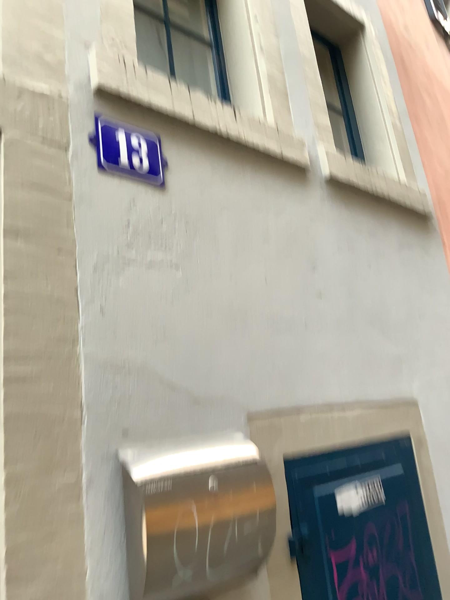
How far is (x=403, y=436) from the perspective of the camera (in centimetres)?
190

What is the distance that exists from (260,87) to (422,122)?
154 centimetres

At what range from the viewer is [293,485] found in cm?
144

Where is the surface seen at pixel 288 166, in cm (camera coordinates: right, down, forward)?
(23, -48, 184)

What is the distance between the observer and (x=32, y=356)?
104 centimetres

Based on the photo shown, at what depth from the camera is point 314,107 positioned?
6.96ft

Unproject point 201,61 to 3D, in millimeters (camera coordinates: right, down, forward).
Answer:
(-99, -962, 2039)

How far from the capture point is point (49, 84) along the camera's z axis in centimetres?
125

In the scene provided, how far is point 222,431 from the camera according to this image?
4.30 ft

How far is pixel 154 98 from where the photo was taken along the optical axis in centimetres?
144

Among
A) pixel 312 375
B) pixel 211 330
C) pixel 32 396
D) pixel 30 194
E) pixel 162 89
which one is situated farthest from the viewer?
pixel 312 375

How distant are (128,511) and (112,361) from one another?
0.33 m

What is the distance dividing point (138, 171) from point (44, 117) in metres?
0.26

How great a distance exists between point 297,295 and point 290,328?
0.13 m

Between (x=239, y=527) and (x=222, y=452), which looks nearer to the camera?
(x=239, y=527)

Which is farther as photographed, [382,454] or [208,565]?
[382,454]

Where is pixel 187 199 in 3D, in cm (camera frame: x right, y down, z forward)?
(-11, -29, 146)

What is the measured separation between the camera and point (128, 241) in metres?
1.28

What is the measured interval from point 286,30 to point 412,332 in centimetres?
141

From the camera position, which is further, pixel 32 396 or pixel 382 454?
pixel 382 454

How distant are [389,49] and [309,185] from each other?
62.4 inches

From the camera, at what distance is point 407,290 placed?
2229mm

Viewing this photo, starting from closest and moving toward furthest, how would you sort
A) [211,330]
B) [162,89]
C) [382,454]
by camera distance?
[211,330], [162,89], [382,454]
